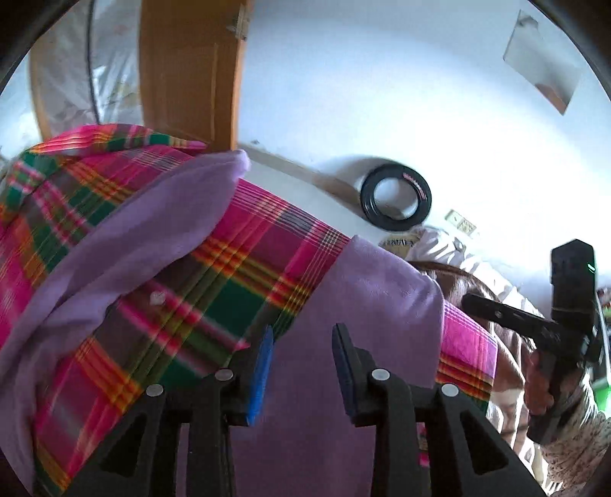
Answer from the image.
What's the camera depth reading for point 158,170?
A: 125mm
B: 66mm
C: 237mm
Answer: C
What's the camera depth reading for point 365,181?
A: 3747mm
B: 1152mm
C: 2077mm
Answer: B
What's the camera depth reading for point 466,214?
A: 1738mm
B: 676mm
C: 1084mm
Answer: C
